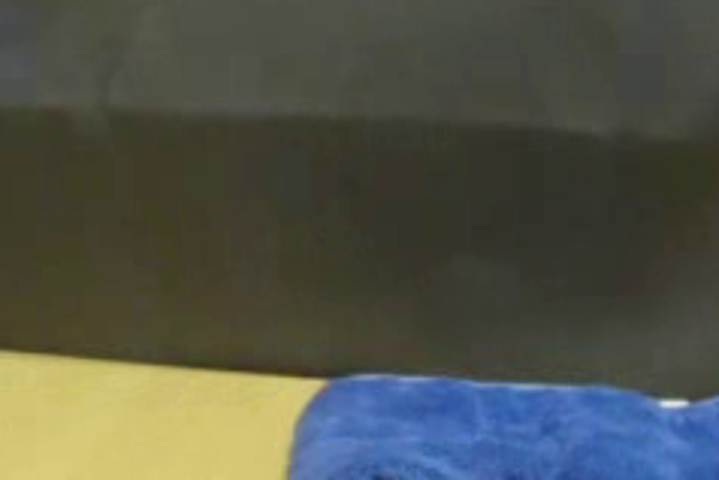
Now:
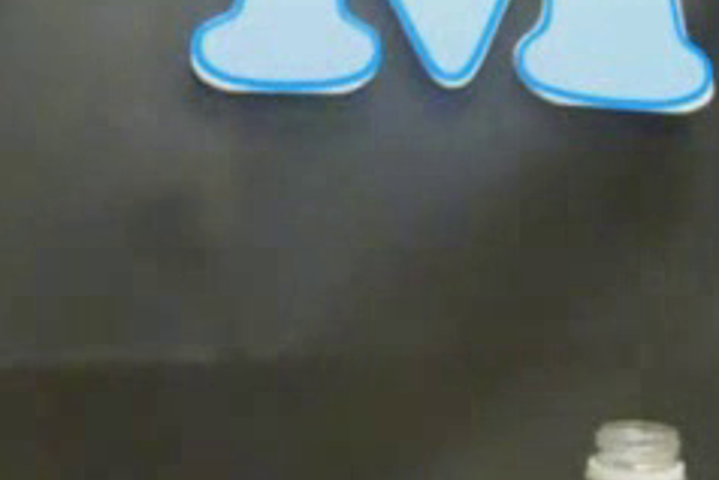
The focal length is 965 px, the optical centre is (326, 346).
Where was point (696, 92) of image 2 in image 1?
out of view
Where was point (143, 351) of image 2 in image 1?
[542, 127]
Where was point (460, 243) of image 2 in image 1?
out of view
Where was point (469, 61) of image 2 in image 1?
out of view
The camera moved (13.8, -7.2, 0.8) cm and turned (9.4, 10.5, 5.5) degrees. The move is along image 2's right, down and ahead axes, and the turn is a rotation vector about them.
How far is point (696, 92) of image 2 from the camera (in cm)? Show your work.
Match in image 1: out of view, so can't triangulate
Estimated depth ≈ 67.7 cm
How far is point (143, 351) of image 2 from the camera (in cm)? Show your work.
Match in image 1: (542, 127)
Lens distortion: too large to triangulate
Estimated depth ≈ 63.4 cm
